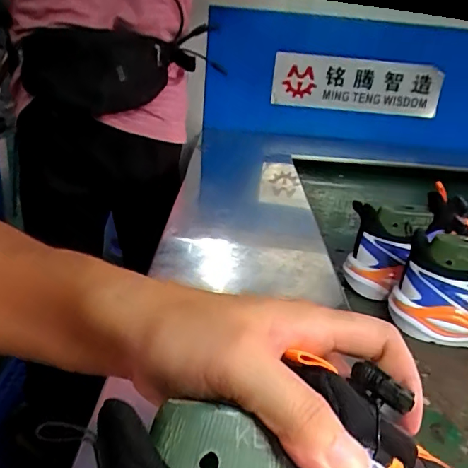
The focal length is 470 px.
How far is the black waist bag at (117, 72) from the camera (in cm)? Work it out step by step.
Edge pixels: (21, 61), (195, 68)
True size: about 33.6 cm
Size in the image = sqrt((195 - 21)^2 + (68 - 61)^2) = 174 px
Distance = focal length * true size / size in the image = 470 * 33.6 / 174 = 90.8 cm
